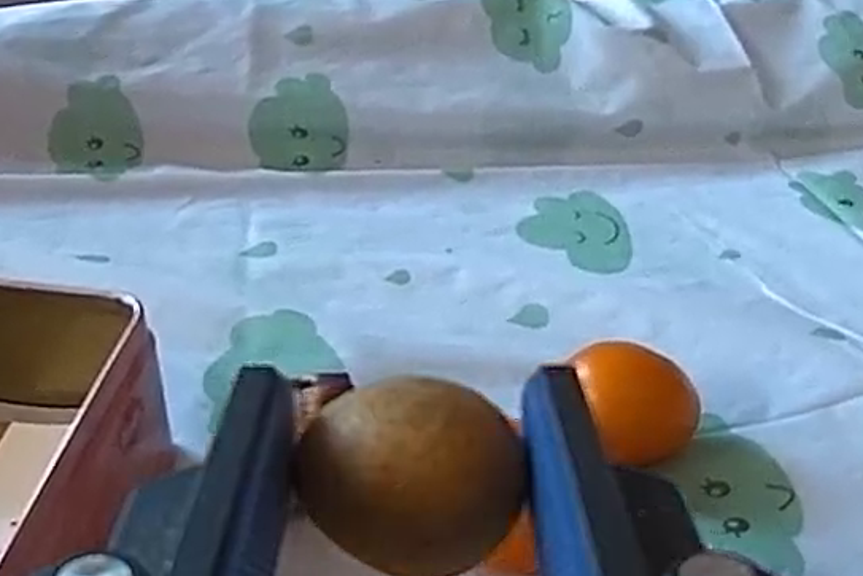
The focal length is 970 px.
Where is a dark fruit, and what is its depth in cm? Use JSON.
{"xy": [410, 471], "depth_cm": 10.5}
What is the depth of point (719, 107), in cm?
44.0
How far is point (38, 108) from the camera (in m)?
0.417
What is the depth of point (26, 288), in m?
0.243
